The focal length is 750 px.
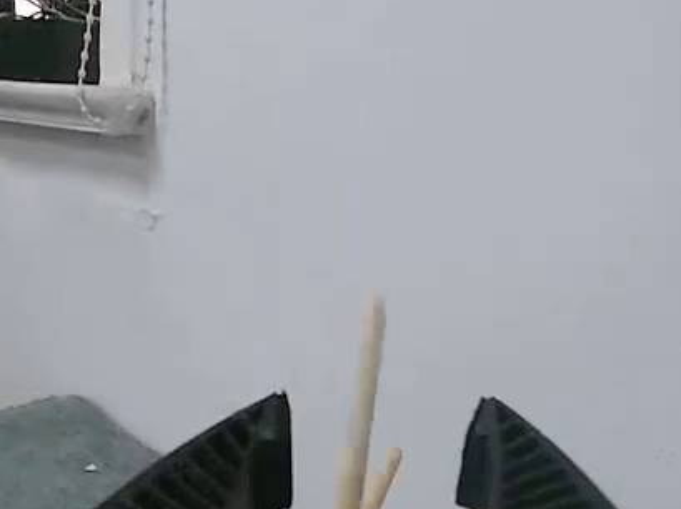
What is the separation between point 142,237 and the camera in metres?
0.542

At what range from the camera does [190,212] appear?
51.1 cm

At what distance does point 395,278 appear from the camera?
0.430 m

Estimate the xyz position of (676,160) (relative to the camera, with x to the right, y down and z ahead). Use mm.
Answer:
(148, -41, 337)

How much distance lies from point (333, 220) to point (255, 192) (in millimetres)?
61

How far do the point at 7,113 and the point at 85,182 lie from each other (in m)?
0.086

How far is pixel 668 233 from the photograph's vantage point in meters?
0.344

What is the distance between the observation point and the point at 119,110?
511 millimetres

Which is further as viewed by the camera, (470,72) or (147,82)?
(147,82)

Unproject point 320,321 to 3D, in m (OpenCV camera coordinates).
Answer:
(-0.012, 0.042, 0.467)

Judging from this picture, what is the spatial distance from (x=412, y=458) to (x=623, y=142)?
21.7cm

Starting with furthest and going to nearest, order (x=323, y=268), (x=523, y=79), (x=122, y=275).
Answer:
(x=122, y=275), (x=323, y=268), (x=523, y=79)

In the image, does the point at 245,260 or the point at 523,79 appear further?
the point at 245,260

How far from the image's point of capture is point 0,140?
2.018 feet

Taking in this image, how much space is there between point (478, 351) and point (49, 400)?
41.1 centimetres

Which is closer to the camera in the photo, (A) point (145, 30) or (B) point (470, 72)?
(B) point (470, 72)

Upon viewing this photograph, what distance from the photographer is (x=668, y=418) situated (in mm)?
361

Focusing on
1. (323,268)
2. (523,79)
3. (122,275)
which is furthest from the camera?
(122,275)

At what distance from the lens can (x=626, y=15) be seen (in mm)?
337

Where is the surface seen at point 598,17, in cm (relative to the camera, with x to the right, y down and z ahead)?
(11.6, -10.7, 34.4)

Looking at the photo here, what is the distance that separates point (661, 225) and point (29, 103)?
0.447 metres

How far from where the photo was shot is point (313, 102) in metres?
0.437

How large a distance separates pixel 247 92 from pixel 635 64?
0.226 m
